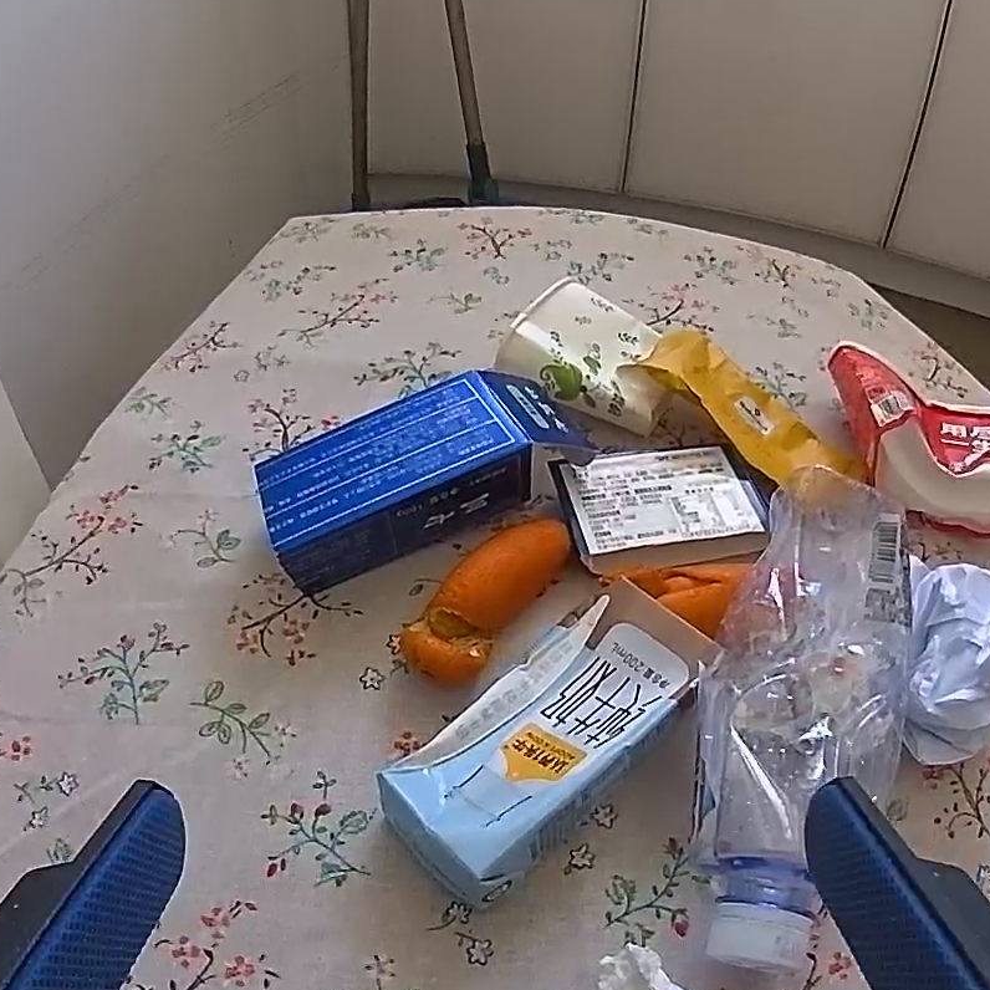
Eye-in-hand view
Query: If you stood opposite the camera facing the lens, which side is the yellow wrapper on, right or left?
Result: left
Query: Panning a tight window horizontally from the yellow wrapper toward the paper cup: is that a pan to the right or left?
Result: left
